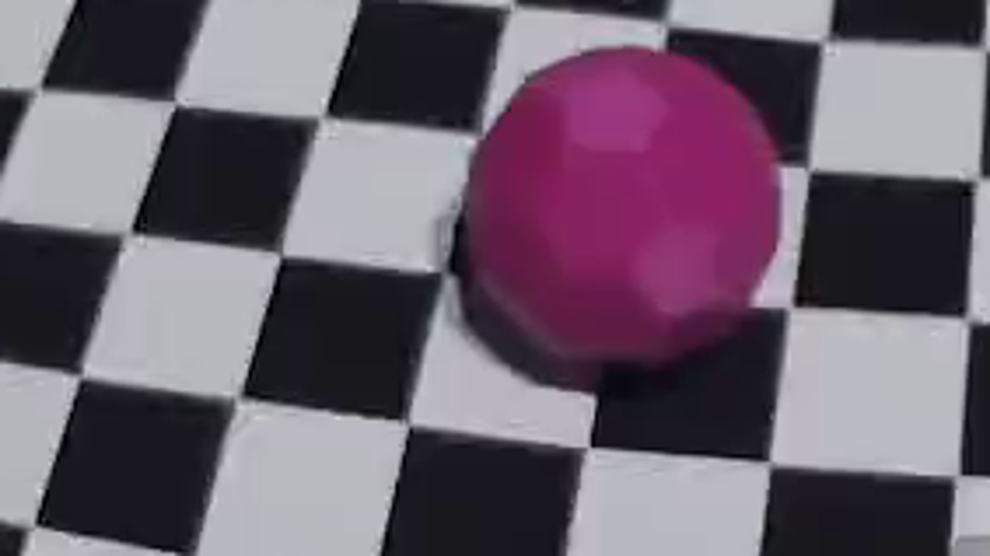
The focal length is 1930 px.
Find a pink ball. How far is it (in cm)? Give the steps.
Position in the image: (624, 201)
Edge pixels: (467, 208), (778, 208)
Apparent span = 778 − 467 = 311 px
Actual span ≈ 3.2 cm
Distance from the camera = focal length × actual span / apparent span = 1930 × 3.2 / 311 = 19.9 cm
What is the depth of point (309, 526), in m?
0.201
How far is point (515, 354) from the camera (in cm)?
21.4
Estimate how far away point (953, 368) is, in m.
0.213
